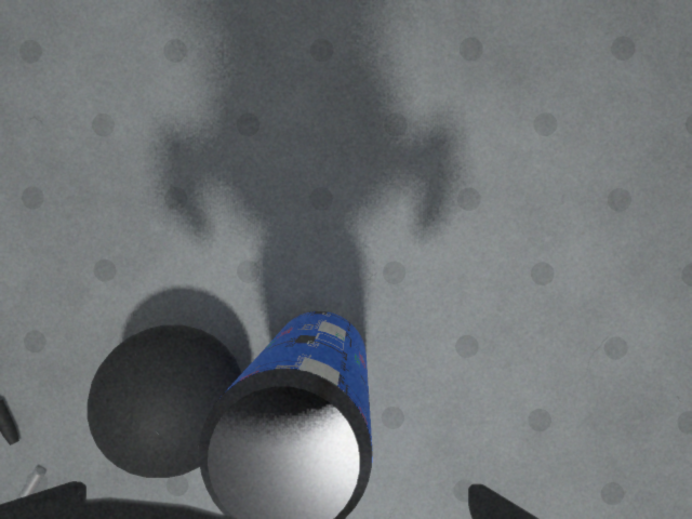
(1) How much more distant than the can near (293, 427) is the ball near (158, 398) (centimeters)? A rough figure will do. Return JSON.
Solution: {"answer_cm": 7}
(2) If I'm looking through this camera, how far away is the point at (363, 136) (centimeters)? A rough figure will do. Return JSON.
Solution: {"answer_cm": 27}
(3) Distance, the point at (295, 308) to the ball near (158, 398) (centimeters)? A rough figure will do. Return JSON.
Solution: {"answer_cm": 9}
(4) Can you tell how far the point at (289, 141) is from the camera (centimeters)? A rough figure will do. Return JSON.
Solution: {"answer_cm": 27}
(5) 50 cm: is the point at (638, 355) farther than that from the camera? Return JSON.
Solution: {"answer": false}
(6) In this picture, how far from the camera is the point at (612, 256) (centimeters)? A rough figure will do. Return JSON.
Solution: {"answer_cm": 27}
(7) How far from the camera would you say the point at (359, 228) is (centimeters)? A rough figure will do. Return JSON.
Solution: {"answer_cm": 27}
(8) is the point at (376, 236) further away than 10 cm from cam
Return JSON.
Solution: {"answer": true}
